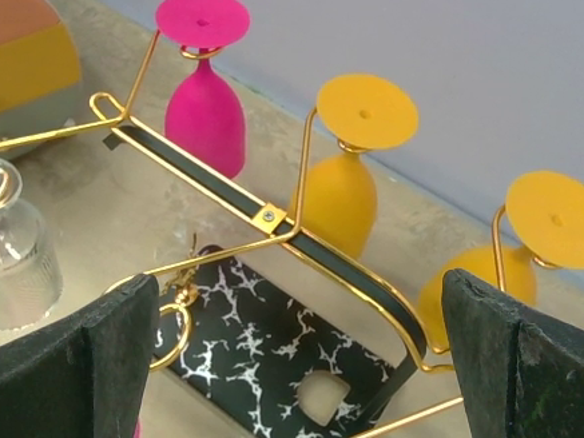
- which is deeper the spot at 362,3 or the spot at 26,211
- The spot at 362,3.
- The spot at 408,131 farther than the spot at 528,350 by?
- 28.0cm.
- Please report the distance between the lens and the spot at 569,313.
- 62.7cm.
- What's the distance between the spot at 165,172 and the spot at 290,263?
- 20.5cm.
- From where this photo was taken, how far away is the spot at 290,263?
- 62.4cm.
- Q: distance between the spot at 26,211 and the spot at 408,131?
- 26.4cm.
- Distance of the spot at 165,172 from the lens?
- 68.1cm.
